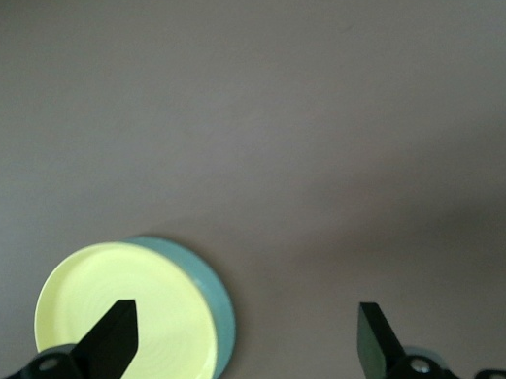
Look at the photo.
- How far in the gripper's pointing direction does the green plate at pixel <221, 305> lie beyond the fingertips?
- approximately 7.2 in
- Could you work out how far sideways the hand must move to line up with the green plate at pixel <221, 305>?
- 1.6 in to the left
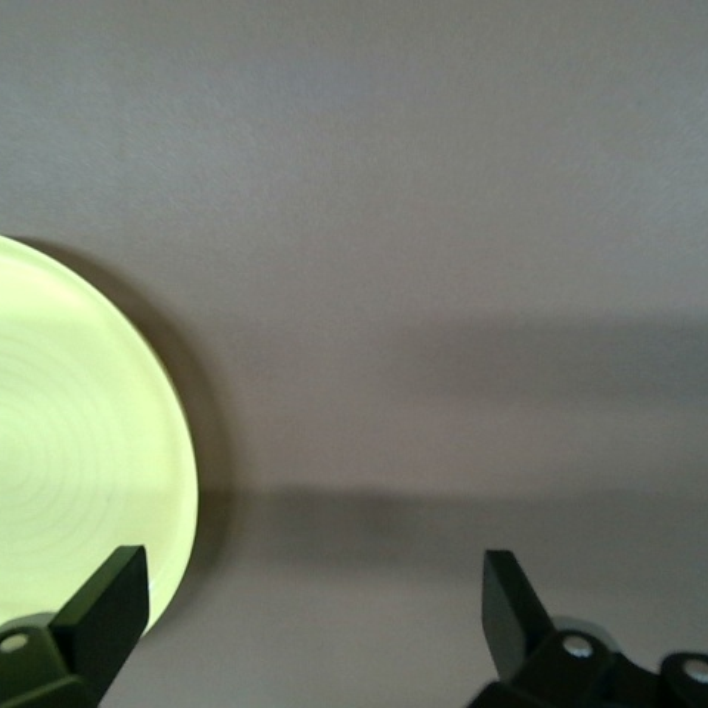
- How far in the gripper's pointing direction does the yellow plate at pixel <24, 443> lie beyond the fingertips?
- approximately 2.6 in
- Could you work out how far sideways the hand must move to line up with the yellow plate at pixel <24, 443>?
- 4.8 in to the left
